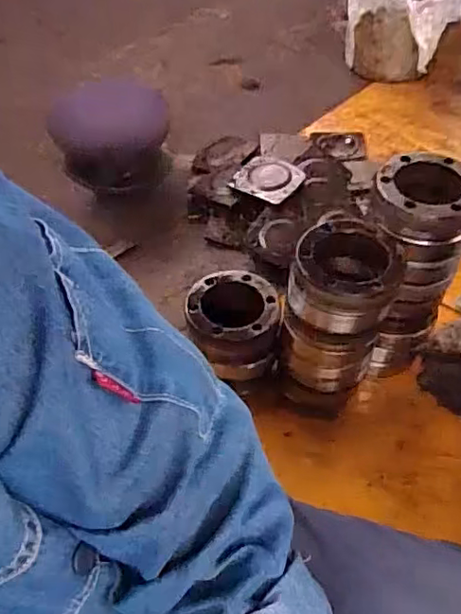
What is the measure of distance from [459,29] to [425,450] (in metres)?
1.255

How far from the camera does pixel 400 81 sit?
5.414ft

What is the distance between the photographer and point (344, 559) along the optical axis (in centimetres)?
40.9

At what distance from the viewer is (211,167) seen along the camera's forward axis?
1434mm

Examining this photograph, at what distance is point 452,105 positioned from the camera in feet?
5.177

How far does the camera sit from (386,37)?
160.9cm

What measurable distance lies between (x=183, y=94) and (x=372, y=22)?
0.561 meters

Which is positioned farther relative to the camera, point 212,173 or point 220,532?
point 212,173

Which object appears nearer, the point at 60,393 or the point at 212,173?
the point at 60,393

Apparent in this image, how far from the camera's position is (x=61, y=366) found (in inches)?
7.82

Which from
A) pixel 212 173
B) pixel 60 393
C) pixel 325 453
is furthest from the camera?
pixel 212 173

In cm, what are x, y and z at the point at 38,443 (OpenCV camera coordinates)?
(-6.9, 5.1, 19.8)

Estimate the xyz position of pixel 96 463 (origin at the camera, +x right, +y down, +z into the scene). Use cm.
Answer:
(-5.4, 6.5, 21.9)

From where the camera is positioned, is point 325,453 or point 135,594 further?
point 325,453

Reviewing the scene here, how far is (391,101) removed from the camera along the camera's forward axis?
5.305 ft

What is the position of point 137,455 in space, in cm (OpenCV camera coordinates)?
(-3.9, 6.5, 23.3)

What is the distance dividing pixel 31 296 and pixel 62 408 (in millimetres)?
40

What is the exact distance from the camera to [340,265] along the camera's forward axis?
2.869 feet

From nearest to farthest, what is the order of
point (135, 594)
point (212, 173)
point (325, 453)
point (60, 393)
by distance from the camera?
point (60, 393)
point (135, 594)
point (325, 453)
point (212, 173)

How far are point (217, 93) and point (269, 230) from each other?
75.1 cm

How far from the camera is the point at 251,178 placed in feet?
4.376

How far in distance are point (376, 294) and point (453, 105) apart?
1.025m

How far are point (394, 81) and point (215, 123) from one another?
516mm
